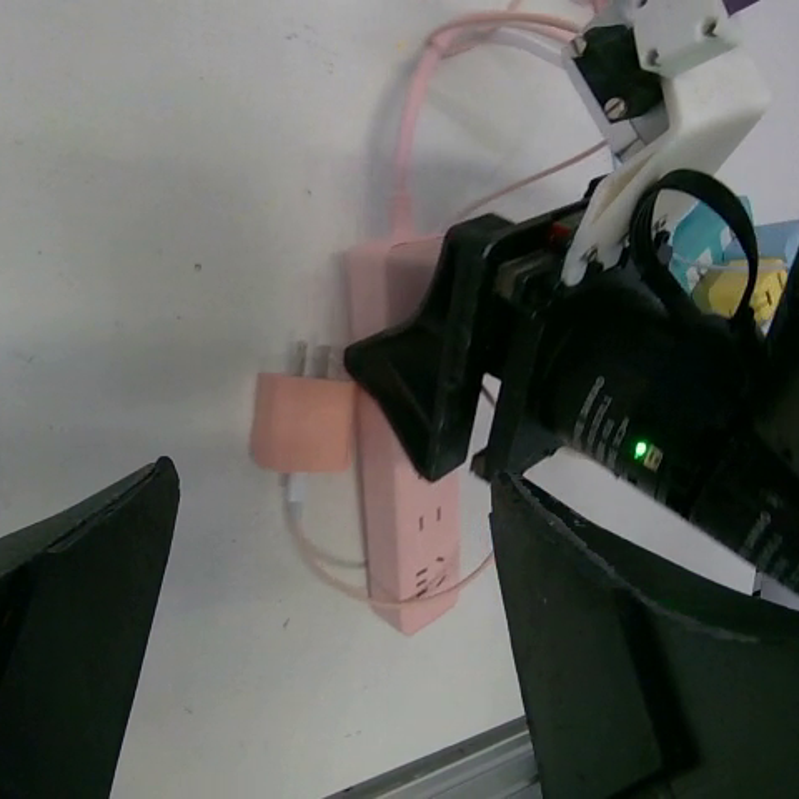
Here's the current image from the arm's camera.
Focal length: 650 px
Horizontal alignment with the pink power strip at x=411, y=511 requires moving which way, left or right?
right
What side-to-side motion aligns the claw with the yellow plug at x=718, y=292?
right 24.3cm
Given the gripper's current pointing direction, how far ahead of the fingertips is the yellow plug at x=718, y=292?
25.5cm
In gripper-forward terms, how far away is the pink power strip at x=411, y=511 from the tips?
8.4cm
